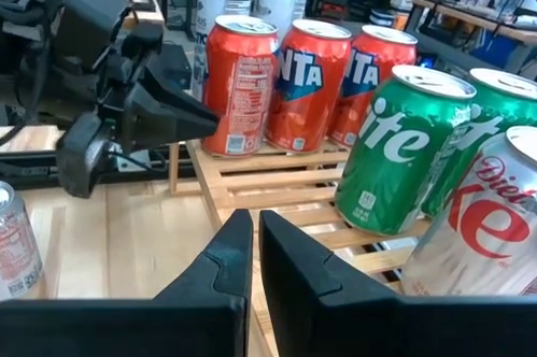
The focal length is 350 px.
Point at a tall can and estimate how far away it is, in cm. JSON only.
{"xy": [242, 43], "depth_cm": 28.0}
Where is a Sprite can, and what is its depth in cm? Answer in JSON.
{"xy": [419, 110], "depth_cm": 21.9}
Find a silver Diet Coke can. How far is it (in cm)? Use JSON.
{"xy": [495, 250], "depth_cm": 17.3}
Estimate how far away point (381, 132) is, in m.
0.237
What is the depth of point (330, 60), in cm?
30.3
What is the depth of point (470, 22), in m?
2.774
